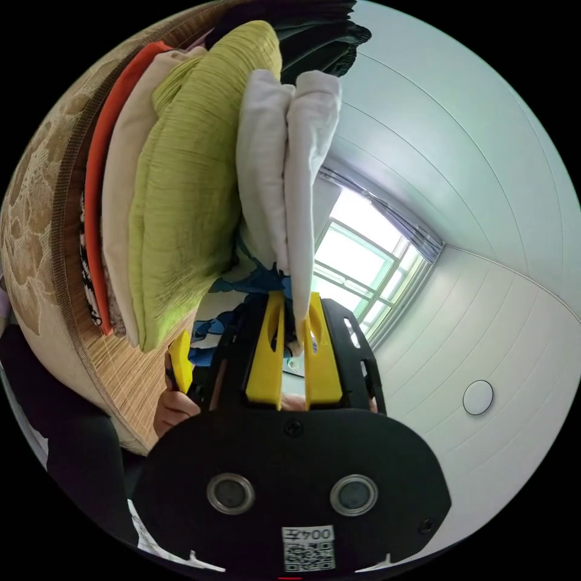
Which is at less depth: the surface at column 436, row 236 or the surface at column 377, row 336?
surface at column 436, row 236
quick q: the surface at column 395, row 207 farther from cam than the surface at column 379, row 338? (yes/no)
no
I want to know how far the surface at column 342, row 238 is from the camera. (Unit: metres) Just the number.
3.19
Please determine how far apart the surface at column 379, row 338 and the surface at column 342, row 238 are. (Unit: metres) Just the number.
2.76
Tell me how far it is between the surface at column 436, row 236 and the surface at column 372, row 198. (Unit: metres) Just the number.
1.90
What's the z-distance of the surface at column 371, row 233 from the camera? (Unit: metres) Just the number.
3.16
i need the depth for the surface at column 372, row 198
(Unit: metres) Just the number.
2.72
